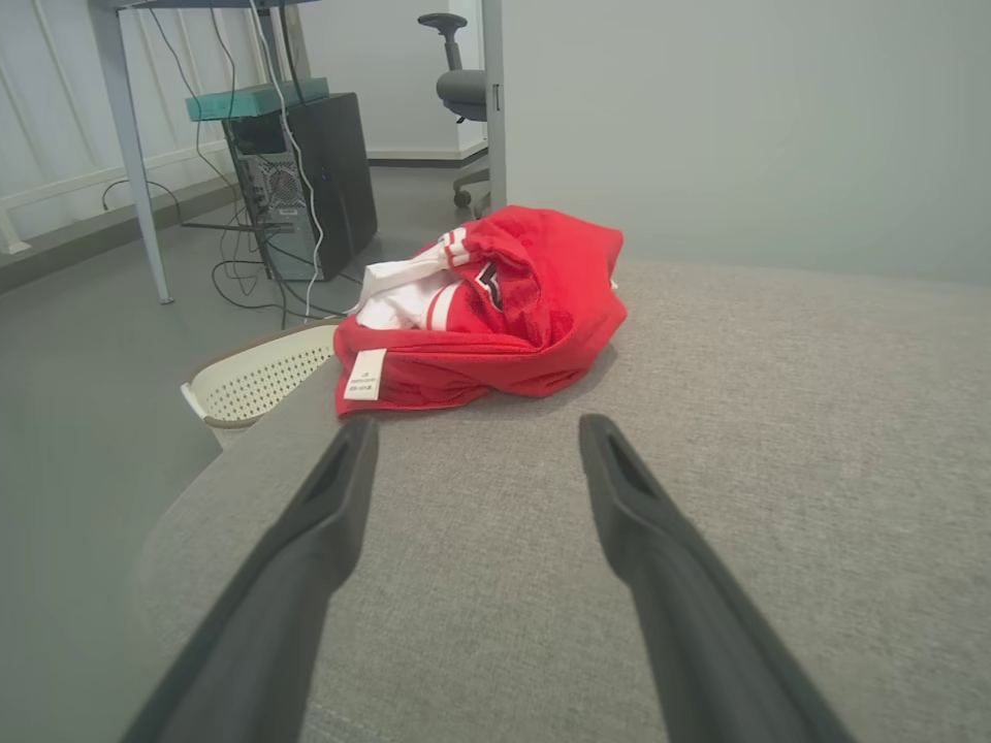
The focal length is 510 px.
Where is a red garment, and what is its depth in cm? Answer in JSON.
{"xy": [535, 316], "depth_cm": 27.0}
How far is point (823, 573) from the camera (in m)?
0.197
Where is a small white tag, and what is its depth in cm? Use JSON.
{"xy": [365, 378], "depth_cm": 27.9}
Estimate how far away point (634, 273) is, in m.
0.446
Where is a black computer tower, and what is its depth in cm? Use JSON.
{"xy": [324, 122], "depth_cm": 119.9}
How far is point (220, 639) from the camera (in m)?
0.060
